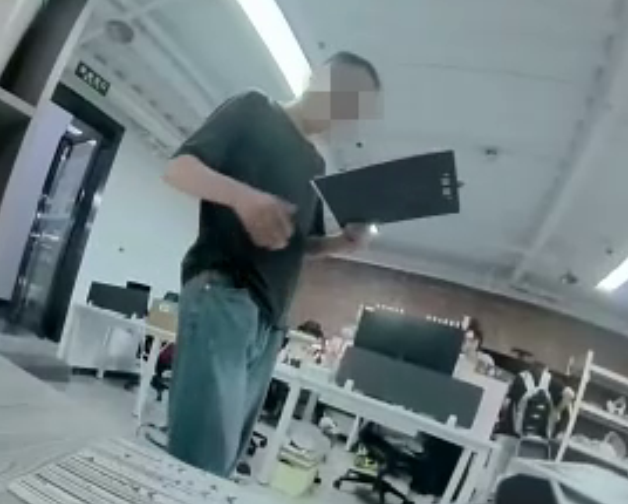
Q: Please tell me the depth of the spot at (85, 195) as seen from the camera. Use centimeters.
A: 319.8 centimeters
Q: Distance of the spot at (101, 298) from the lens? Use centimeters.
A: 285.7 centimeters
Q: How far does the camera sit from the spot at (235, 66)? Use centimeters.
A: 283.7 centimeters
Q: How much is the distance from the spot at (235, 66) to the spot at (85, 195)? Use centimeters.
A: 187.7 centimeters
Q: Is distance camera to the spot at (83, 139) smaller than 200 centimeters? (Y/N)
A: N
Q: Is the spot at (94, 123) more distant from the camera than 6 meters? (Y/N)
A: N
